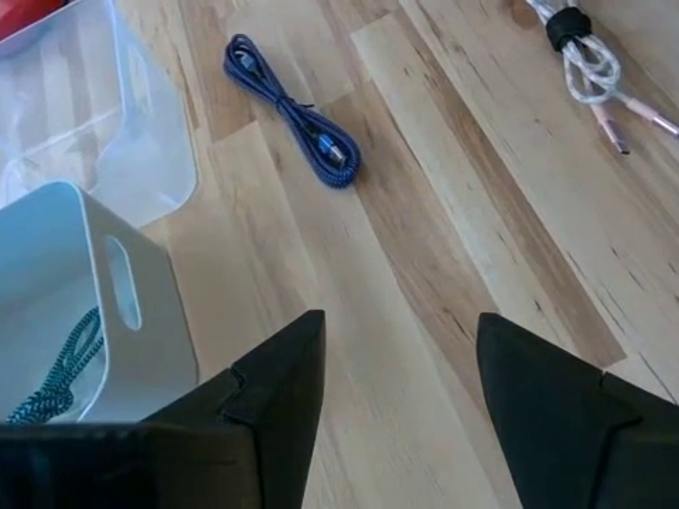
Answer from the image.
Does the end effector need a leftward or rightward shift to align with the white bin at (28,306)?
left
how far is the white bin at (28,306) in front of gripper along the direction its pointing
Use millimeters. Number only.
201
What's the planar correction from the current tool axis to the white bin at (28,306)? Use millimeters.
left: 259, then down: 89
